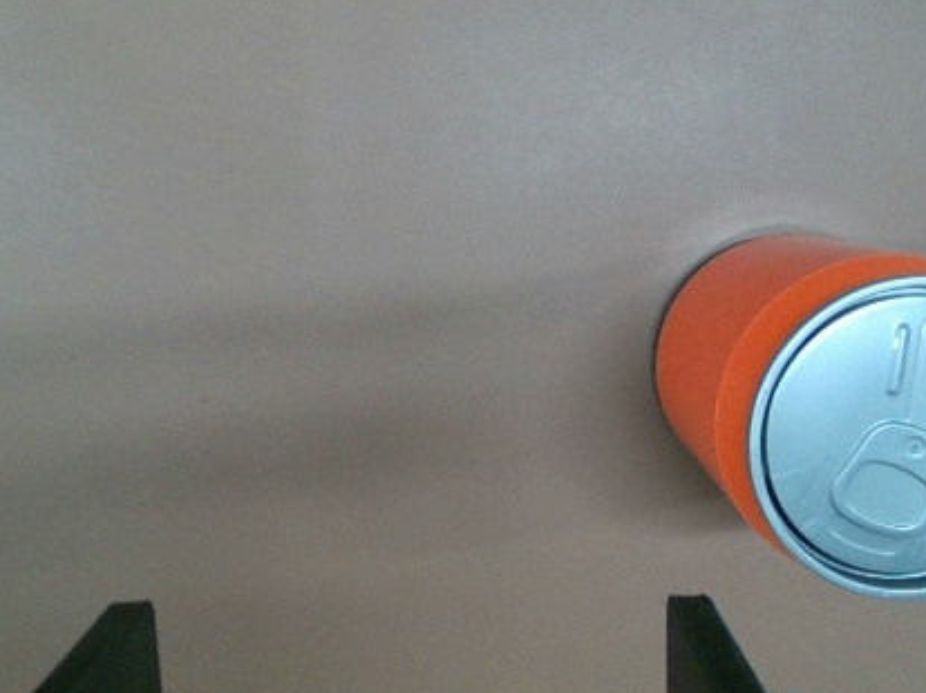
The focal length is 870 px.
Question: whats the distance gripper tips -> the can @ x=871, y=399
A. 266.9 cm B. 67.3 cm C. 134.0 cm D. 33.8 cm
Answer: D.

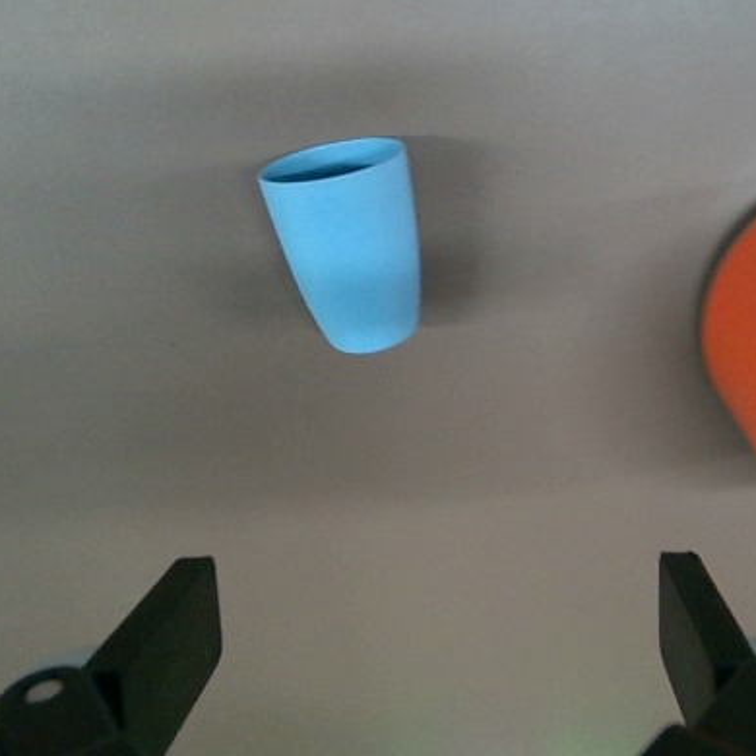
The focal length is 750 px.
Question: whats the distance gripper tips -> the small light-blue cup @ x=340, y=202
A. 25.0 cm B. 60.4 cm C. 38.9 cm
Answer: A.

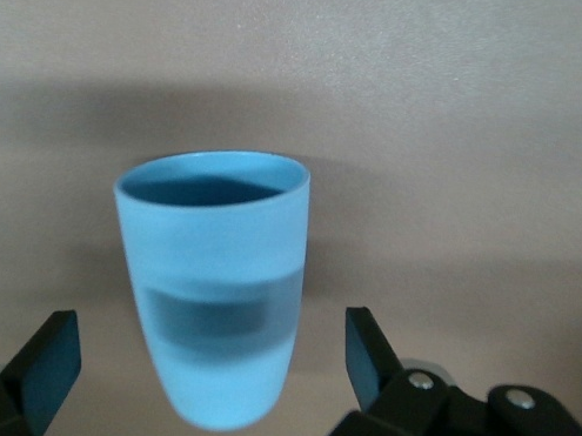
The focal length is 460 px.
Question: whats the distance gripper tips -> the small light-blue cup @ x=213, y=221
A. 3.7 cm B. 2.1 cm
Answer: A.

